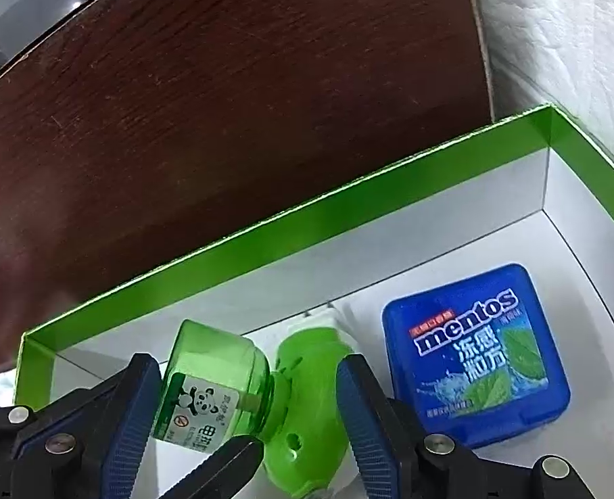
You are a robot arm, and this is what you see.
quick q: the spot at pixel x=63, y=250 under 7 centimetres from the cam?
no
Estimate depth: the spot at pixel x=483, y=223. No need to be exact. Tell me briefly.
About 18 centimetres.
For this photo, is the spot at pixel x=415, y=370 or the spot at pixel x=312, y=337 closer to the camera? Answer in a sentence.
The spot at pixel x=415, y=370 is nearer the lens.
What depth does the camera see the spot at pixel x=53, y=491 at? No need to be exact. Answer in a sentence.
Its depth is about 5 centimetres.
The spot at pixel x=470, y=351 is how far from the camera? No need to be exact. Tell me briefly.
Around 11 centimetres.
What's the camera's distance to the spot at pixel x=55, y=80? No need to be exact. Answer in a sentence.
The depth is 11 centimetres.
